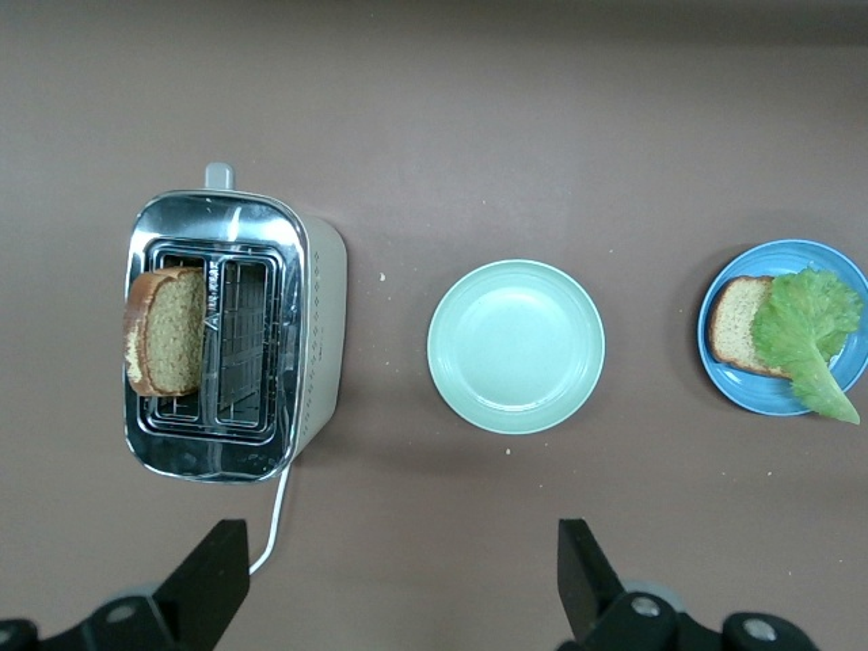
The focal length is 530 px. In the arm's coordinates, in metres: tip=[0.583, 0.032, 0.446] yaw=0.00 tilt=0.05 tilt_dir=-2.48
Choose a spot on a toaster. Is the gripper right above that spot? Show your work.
Toaster: pixel (231, 339)
Spot straight below the gripper: (446, 339)
Error right in the picture ~ -0.181 m
Error up in the picture ~ 0.023 m
Picture right, in the arm's axes = (cos(yaw), sin(yaw)) = (cos(0.00), sin(0.00)) = (1.000, 0.000)
Picture up, in the arm's axes = (-sin(yaw), cos(yaw)) = (0.000, 1.000)
Move = error right * picture right + error up * picture up = -0.181 * (1.000, 0.000) + 0.023 * (0.000, 1.000) = (-0.181, 0.023) m
Target = tip + move = (0.583, 0.032) + (-0.181, 0.023) = (0.402, 0.055) m
Length of the move = sqrt((-0.181)**2 + 0.023**2) = 0.182 m
Lined up (within 0.02 m)? 0.182 >= 0.02, so no
